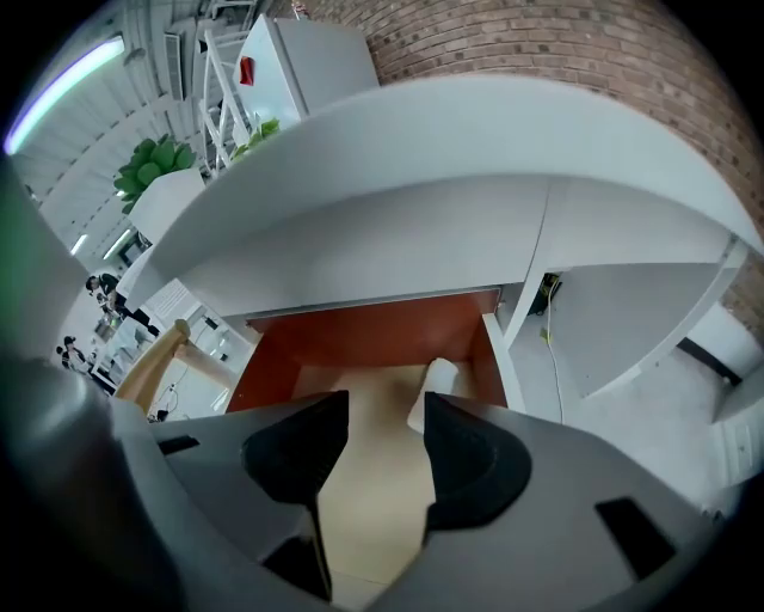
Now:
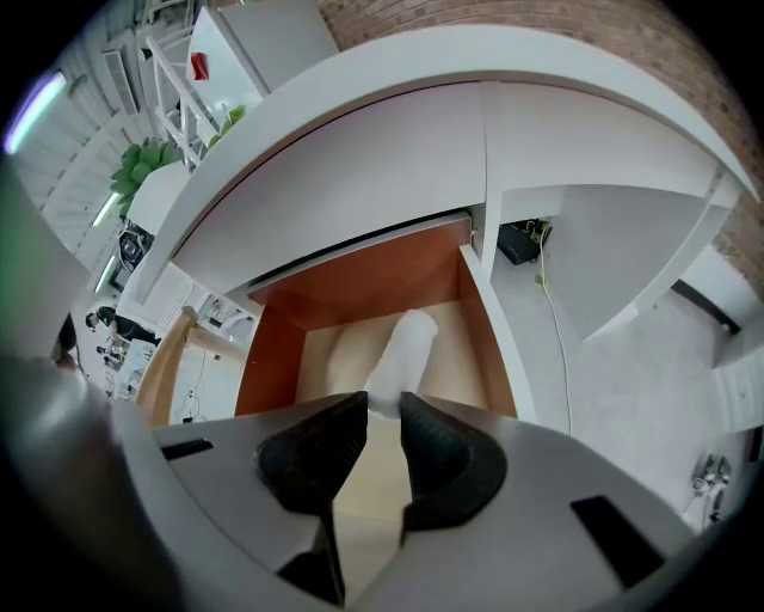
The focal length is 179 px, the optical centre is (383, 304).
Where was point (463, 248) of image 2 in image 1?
[486, 316]
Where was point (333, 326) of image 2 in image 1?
[334, 367]
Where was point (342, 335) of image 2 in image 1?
[342, 376]
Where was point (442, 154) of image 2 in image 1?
[494, 228]
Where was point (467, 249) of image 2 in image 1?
[490, 317]
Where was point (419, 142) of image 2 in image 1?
[473, 211]
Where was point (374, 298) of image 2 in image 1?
[381, 348]
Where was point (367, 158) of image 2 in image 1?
[409, 218]
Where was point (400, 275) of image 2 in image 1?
[414, 332]
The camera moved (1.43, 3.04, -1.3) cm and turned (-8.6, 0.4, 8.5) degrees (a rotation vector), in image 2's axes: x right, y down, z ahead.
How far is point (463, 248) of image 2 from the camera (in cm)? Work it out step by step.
Same point in image 1: (486, 316)
Lens distortion: too large to triangulate
Depth by eye: about 17.0 cm
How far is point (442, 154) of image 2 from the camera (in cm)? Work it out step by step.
Same point in image 1: (494, 228)
Lens distortion: too large to triangulate
Depth by eye: about 8.5 cm
